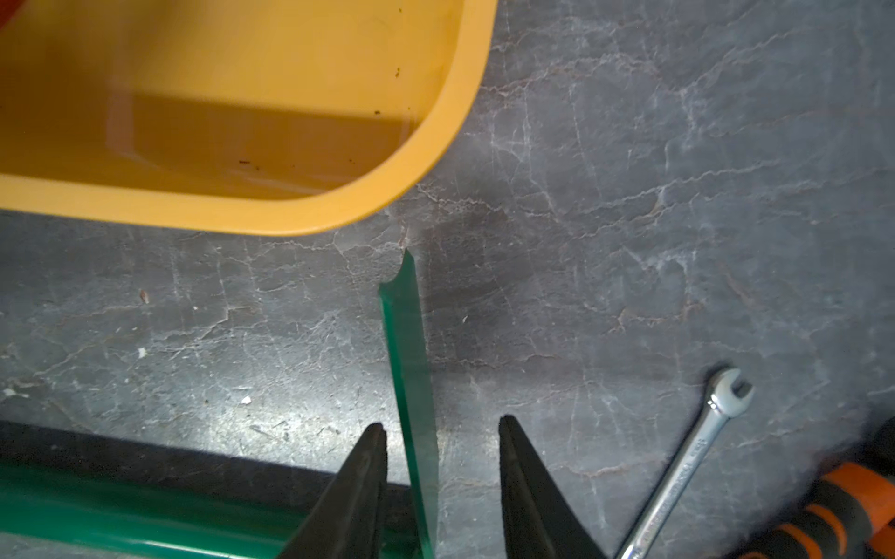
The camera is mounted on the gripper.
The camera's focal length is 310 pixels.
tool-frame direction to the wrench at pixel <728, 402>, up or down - down
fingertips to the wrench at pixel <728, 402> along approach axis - 0.045 meters
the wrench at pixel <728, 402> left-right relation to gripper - right
